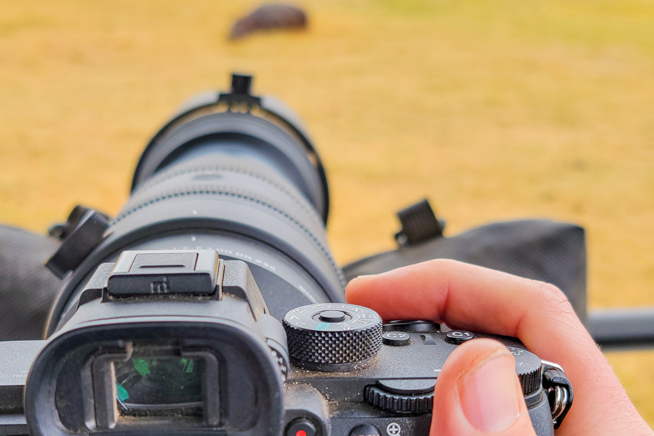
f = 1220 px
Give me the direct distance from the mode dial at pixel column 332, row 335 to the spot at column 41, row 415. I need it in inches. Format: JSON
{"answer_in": 2.5}
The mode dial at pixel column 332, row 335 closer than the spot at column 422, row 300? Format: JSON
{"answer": true}
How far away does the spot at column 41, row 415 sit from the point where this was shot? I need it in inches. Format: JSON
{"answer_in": 9.6}
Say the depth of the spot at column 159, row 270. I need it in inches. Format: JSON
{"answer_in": 9.6}
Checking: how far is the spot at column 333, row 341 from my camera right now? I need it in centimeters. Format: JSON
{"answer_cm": 26.0}
